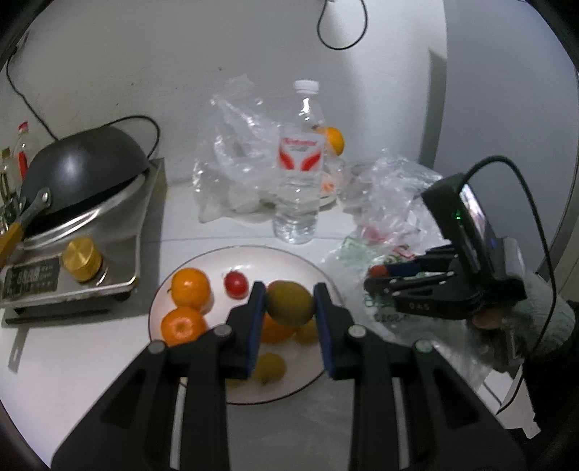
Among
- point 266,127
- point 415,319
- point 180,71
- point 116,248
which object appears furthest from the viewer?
point 180,71

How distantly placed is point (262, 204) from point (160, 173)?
305 millimetres

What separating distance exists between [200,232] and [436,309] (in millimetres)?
327

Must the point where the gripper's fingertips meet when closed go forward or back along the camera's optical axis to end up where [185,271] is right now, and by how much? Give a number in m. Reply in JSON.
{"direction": "forward", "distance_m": 0.054}

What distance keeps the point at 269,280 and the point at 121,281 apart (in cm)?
15.5

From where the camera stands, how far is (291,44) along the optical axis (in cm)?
43.6

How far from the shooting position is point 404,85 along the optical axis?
2.025ft

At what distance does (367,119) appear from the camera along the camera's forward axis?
0.648m

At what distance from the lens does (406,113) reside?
0.690 meters

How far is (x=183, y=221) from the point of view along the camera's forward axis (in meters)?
0.360

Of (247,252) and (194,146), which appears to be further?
(194,146)

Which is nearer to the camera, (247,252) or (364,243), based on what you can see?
(247,252)

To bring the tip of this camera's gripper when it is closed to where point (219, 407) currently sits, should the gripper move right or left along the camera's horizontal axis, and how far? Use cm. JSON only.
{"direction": "left", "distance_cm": 1.9}

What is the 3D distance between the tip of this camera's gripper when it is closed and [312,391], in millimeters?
94

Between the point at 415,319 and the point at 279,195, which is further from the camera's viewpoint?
the point at 279,195

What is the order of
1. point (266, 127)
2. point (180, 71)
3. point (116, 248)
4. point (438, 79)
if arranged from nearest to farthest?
point (116, 248), point (266, 127), point (180, 71), point (438, 79)

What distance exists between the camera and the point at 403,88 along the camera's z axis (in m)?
0.625

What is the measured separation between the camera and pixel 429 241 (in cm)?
30.4

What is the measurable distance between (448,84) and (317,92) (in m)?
0.566

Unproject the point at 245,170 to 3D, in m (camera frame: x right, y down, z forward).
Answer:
(-0.060, -0.090, 0.303)

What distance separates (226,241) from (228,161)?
11.8cm

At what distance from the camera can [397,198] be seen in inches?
11.77

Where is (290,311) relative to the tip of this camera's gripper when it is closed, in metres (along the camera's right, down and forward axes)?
(0.002, 0.003, -0.025)

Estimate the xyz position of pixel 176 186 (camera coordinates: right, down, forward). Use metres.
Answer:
(-0.283, -0.123, 0.508)

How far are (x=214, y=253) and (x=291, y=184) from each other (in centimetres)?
12.8

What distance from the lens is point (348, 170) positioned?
0.436 m

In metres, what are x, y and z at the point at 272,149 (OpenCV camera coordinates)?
(-0.020, -0.112, 0.279)
